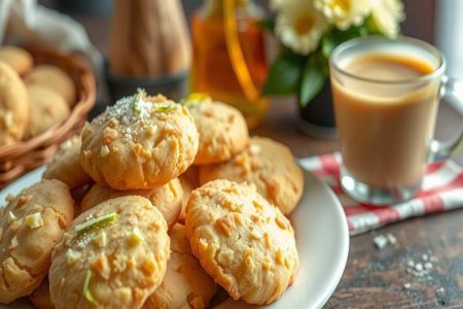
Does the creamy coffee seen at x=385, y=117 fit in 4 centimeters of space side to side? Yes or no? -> No.
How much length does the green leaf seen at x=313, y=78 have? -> 4.0 centimeters.
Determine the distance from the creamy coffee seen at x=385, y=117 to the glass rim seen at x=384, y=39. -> 6.9 centimeters.
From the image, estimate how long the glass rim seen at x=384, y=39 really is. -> 7.9 centimeters.
